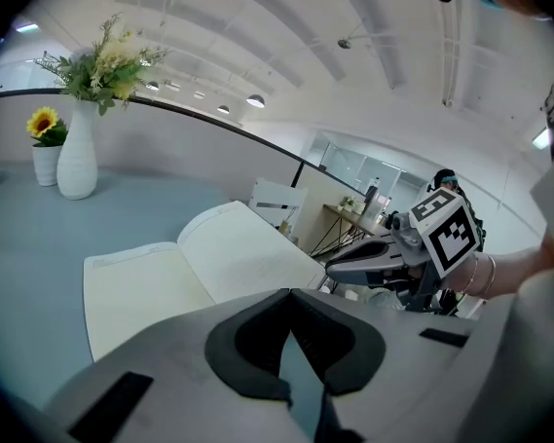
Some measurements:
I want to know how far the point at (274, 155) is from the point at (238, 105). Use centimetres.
572.5 cm
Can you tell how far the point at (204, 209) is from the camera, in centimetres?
37.8 cm
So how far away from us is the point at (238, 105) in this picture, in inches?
181.6 in
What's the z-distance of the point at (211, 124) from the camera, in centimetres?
50.7 cm
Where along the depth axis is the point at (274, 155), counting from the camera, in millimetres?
772 mm
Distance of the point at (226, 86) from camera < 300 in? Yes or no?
yes
